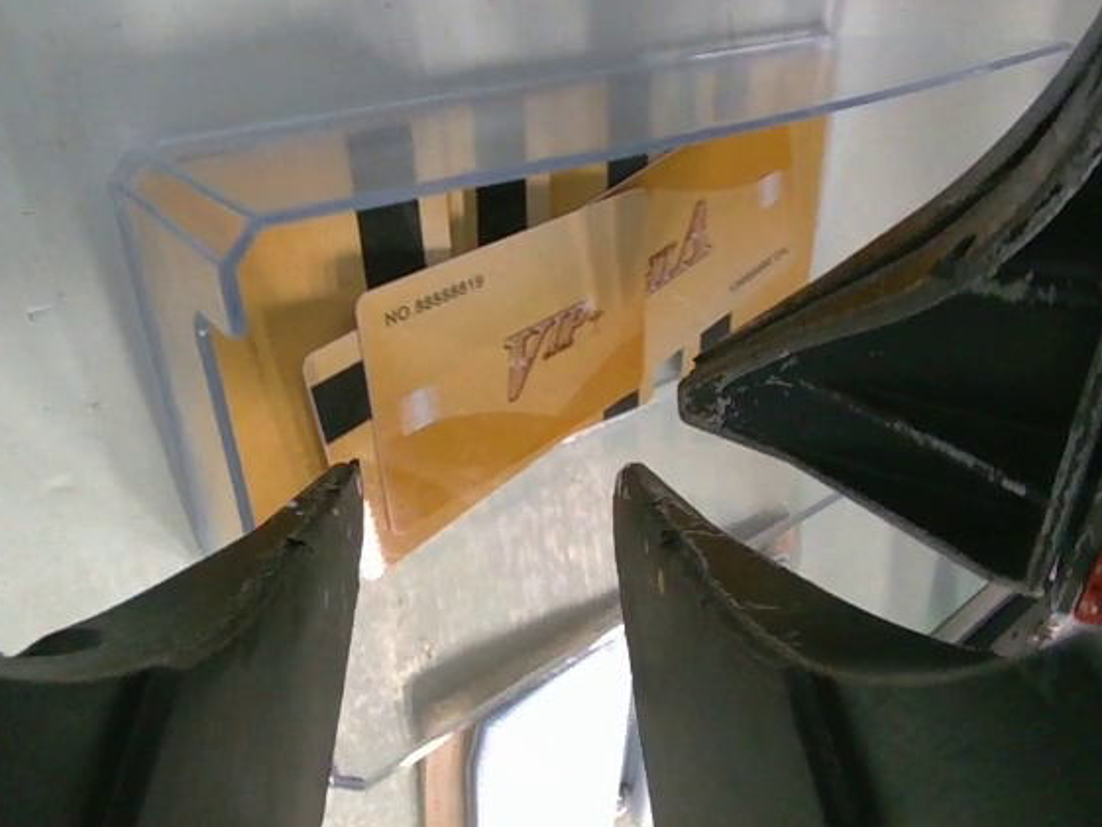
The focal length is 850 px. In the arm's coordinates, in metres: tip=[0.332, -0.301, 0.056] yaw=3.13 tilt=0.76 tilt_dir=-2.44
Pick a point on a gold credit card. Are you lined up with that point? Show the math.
Gold credit card: at (499, 334)
Where the gripper would land if lowered vertically: (413, 428)
Gap right in the picture: about 0.023 m
Gap up in the picture: about 0.014 m
Picture right, in the arm's axes = (cos(yaw), sin(yaw)) = (cos(3.13), sin(3.13)) = (-1.000, 0.012)
Picture up, in the arm's axes = (-sin(yaw), cos(yaw)) = (-0.012, -1.000)
Move = gap right * picture right + gap up * picture up = 0.023 * (-1.000, 0.012) + 0.014 * (-0.012, -1.000) = (-0.023, -0.014) m
New position = tip + move = (0.332, -0.301) + (-0.023, -0.014) = (0.309, -0.315) m
Length of the move = sqrt((-0.023)^2 + (-0.014)^2) = 0.027 m
Lined up (within 0.02 m)? 0.027 >= 0.02, so no
